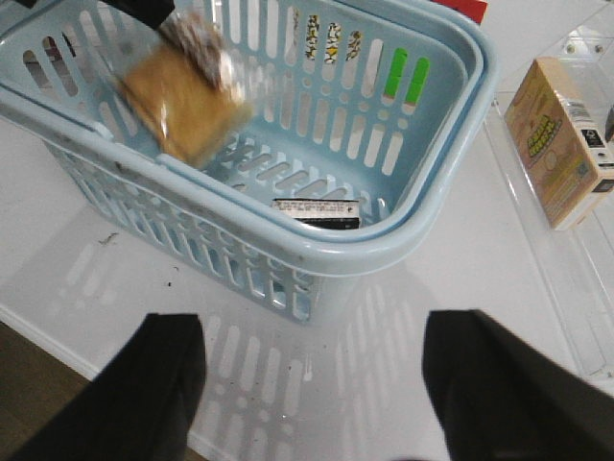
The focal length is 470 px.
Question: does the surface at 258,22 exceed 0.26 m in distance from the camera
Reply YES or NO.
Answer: YES.

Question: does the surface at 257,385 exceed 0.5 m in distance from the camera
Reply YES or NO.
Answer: NO.

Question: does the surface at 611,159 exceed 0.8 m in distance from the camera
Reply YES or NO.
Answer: NO.

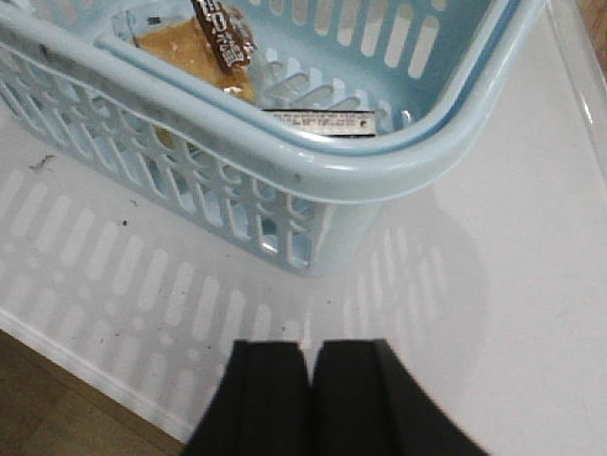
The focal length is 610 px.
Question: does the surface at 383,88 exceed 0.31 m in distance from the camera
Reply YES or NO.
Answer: YES.

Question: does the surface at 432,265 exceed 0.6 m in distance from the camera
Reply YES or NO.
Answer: NO.

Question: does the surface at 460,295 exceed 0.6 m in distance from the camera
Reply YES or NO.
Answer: NO.

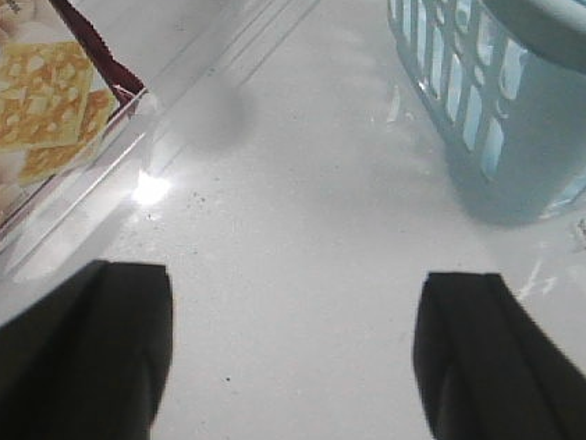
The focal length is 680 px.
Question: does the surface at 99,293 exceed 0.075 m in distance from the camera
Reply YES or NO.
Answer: YES.

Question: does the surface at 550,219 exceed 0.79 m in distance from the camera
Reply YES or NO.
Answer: NO.

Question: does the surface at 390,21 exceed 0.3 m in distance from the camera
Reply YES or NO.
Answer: YES.

